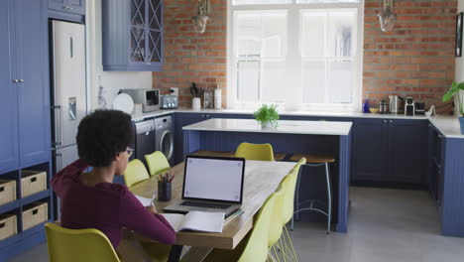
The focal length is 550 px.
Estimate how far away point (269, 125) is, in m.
5.141
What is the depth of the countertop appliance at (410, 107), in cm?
691.0
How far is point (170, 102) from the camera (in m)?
7.516
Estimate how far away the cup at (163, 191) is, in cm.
295.1
